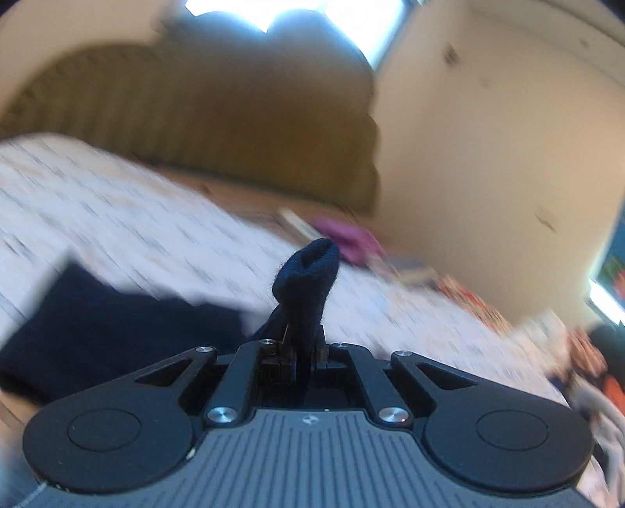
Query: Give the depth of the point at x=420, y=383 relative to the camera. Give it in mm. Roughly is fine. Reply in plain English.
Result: Depth: 72 millimetres.
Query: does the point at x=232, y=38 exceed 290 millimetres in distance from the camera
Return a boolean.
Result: true
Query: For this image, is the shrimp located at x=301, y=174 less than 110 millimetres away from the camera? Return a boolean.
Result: This photo doesn't show any shrimp.
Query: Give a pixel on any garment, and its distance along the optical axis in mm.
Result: x=98, y=332, 165 millimetres
